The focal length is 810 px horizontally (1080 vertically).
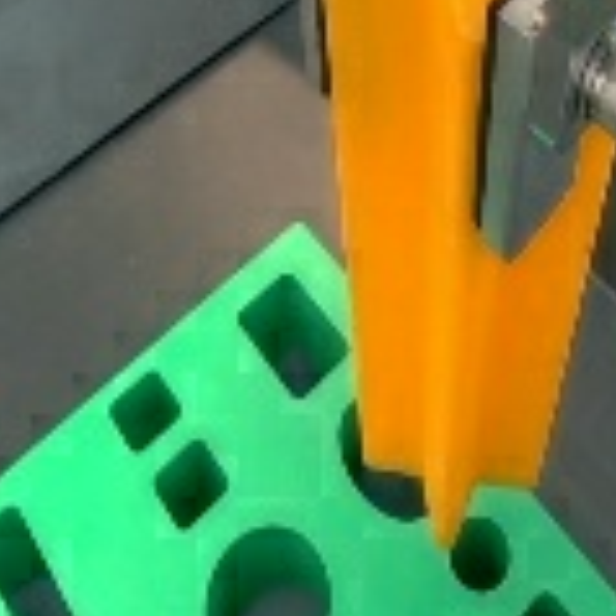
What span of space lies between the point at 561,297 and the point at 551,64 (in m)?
0.07

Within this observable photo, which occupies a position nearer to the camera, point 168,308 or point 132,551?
point 132,551

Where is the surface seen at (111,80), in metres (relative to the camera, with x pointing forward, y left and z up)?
(0.546, 0.129, 0.113)

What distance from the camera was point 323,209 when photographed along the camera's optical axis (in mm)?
505

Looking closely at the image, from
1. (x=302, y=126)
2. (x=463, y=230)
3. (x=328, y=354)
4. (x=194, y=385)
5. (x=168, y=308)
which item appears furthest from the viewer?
(x=302, y=126)

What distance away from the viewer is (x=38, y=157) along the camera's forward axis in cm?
52.8

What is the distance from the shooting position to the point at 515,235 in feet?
0.42

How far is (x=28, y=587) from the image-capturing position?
1.319 ft

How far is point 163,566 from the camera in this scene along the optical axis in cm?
35.5

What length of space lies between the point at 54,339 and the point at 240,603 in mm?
171

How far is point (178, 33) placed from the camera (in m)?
0.56

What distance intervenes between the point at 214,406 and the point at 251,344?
31 mm

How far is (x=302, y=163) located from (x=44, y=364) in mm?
181

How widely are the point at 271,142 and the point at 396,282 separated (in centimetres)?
37.4

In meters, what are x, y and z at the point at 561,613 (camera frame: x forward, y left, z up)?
(0.333, -0.107, -0.097)

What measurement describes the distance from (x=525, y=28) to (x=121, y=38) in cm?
48.3

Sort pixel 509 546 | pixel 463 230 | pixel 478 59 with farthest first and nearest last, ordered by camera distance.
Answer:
pixel 509 546
pixel 463 230
pixel 478 59

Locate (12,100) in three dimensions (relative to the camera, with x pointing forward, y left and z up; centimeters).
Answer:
(52.3, 18.3, 9.8)

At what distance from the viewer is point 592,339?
44.4 centimetres

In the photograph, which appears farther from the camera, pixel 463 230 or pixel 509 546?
pixel 509 546

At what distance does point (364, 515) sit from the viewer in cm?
35.6

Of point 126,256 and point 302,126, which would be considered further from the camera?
point 302,126

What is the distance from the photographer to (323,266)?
42.1 centimetres
